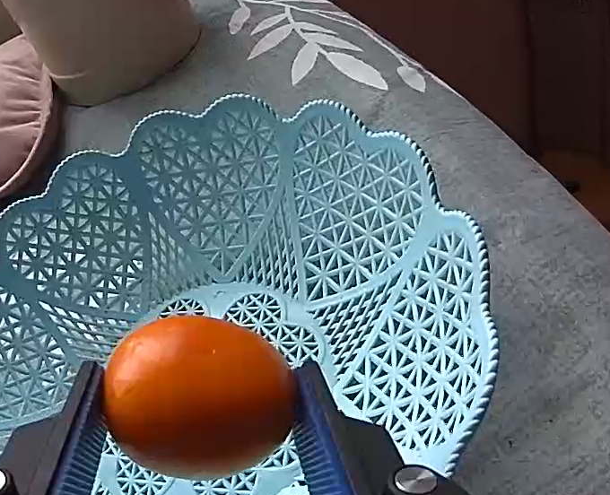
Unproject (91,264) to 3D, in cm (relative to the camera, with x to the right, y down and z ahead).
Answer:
(-9.8, 0.8, 24.0)

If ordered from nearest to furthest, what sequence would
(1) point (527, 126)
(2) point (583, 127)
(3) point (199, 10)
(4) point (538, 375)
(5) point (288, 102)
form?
(4) point (538, 375) < (5) point (288, 102) < (3) point (199, 10) < (2) point (583, 127) < (1) point (527, 126)

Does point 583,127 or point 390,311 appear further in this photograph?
point 583,127

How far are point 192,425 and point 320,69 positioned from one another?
246mm

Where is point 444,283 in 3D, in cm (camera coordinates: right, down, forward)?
(4.3, 1.1, 16.7)

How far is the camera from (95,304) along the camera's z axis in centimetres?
23.8

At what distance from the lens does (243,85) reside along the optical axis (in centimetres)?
32.0

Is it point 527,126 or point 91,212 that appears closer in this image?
point 91,212

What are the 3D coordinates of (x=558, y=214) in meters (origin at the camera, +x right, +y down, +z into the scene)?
(0.105, -0.013, 0.209)

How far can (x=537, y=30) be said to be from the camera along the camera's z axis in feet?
2.714

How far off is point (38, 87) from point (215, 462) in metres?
0.368

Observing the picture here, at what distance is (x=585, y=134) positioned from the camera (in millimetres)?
905

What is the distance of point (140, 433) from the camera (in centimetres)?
10.1

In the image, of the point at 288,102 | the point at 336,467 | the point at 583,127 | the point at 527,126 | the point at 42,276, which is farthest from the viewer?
the point at 527,126

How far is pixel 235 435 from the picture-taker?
0.104 m

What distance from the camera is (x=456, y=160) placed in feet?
0.789

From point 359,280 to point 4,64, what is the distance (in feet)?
1.152

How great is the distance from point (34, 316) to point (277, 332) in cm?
11.1

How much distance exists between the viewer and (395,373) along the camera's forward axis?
178mm

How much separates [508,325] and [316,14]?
0.868 feet

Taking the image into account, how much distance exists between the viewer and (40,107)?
0.359 meters

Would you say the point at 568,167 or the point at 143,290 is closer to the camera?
the point at 143,290

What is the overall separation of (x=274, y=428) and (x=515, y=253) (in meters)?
0.132
